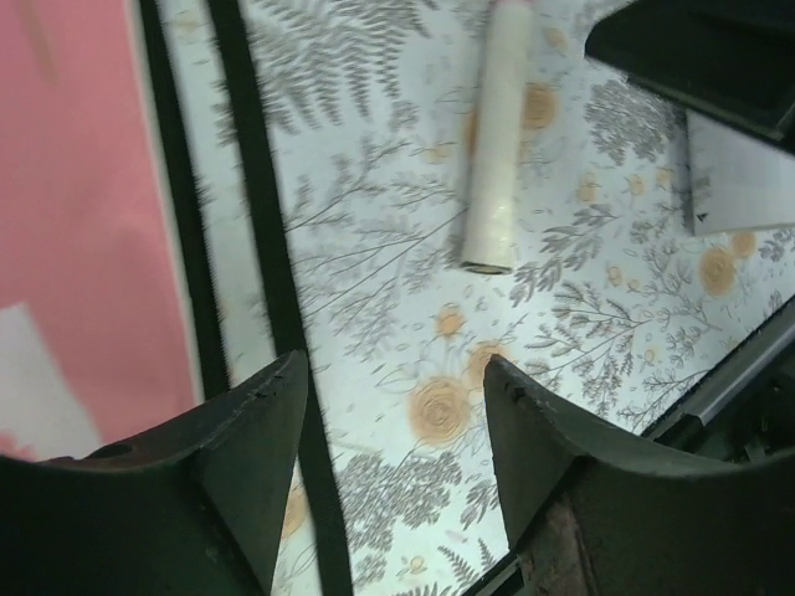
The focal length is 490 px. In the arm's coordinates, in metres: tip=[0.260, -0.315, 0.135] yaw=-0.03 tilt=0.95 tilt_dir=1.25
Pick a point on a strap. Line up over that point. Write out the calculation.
Strap: at (261, 248)
Spot straight below the gripper: (309, 343)
Offset right in the picture ~ -0.026 m
Offset up in the picture ~ 0.049 m
Picture right, in the arm's axes = (cos(yaw), sin(yaw)) = (cos(-0.03), sin(-0.03)) = (1.000, -0.030)
Picture up, in the arm's axes = (-sin(yaw), cos(yaw)) = (0.030, 1.000)
Move = offset right * picture right + offset up * picture up = -0.026 * (1.000, -0.030) + 0.049 * (0.030, 1.000) = (-0.025, 0.050) m
Goal = tip + move = (0.260, -0.315) + (-0.025, 0.050) = (0.235, -0.265) m
Distance to move = sqrt((-0.025)**2 + 0.050**2) = 0.056 m
Lined up already (within 0.02 m)? 0.056 >= 0.02, so no
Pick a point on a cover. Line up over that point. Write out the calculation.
Cover: at (75, 224)
Spot straight below the gripper: (309, 343)
Offset right in the picture ~ -0.109 m
Offset up in the picture ~ 0.054 m
Picture right, in the arm's axes = (cos(yaw), sin(yaw)) = (cos(-0.03), sin(-0.03)) = (1.000, -0.030)
Picture up, in the arm's axes = (-sin(yaw), cos(yaw)) = (0.030, 1.000)
Move = offset right * picture right + offset up * picture up = -0.109 * (1.000, -0.030) + 0.054 * (0.030, 1.000) = (-0.107, 0.057) m
Goal = tip + move = (0.260, -0.315) + (-0.107, 0.057) = (0.153, -0.258) m
Distance to move = sqrt((-0.107)**2 + 0.057**2) = 0.121 m
Lined up already (within 0.02 m)? 0.121 >= 0.02, so no
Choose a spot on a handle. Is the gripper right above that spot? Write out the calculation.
Handle: at (497, 149)
Spot straight below the gripper: (309, 343)
Offset right in the picture ~ 0.102 m
Offset up in the picture ~ 0.113 m
Picture right, in the arm's axes = (cos(yaw), sin(yaw)) = (cos(-0.03), sin(-0.03)) = (1.000, -0.030)
Picture up, in the arm's axes = (-sin(yaw), cos(yaw)) = (0.030, 1.000)
Move = offset right * picture right + offset up * picture up = 0.102 * (1.000, -0.030) + 0.113 * (0.030, 1.000) = (0.105, 0.110) m
Goal = tip + move = (0.260, -0.315) + (0.105, 0.110) = (0.365, -0.205) m
Distance to move = sqrt(0.105**2 + 0.110**2) = 0.152 m
Lined up (within 0.02 m)? 0.152 >= 0.02, so no
